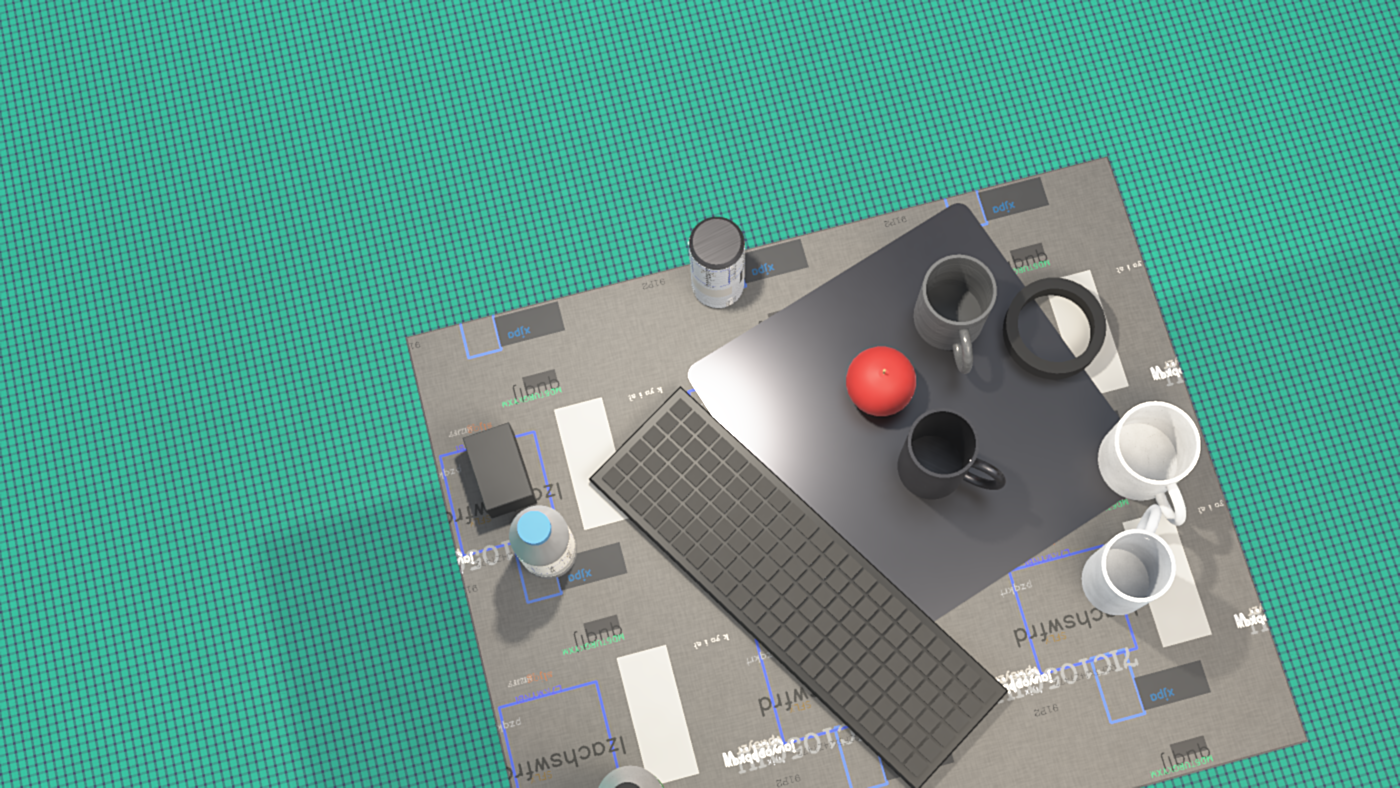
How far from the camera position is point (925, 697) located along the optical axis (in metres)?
1.707

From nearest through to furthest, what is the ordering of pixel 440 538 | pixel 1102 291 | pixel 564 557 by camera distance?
pixel 564 557 < pixel 1102 291 < pixel 440 538

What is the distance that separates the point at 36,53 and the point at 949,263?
1801 mm

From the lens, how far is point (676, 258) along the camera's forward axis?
2.804 meters

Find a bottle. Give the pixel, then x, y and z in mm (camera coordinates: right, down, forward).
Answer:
[543,542], at (-142, 135, 1637)

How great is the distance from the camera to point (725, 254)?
169.4 centimetres

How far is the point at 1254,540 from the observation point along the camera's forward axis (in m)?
2.681

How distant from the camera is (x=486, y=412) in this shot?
179.9 centimetres

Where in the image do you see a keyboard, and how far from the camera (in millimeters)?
(799, 588), 1734 millimeters

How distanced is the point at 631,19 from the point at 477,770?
3.952 ft

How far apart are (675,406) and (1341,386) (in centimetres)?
138.2

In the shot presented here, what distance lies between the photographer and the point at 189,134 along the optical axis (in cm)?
286.9

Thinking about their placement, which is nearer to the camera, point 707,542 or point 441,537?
point 707,542

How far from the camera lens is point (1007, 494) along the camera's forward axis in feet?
5.805

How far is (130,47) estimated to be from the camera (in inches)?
114.46

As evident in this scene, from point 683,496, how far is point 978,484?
0.939 feet

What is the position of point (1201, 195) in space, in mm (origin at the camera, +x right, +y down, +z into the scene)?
(783, -310, 2813)

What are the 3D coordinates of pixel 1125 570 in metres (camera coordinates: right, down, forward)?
(0.412, 0.171, 1.745)

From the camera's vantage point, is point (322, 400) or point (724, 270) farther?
point (322, 400)
